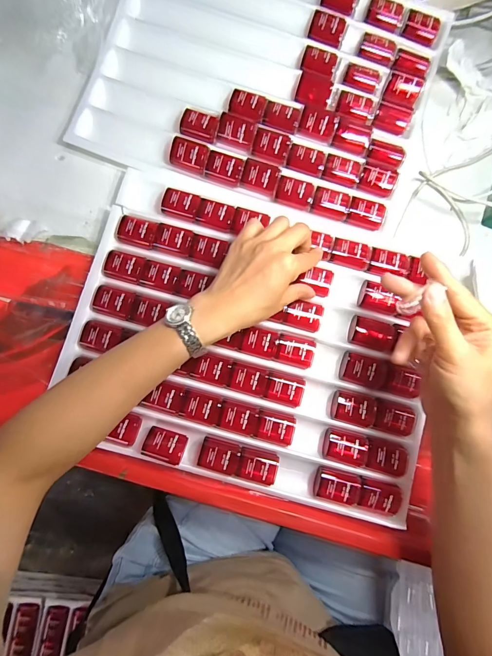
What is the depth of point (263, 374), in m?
0.327
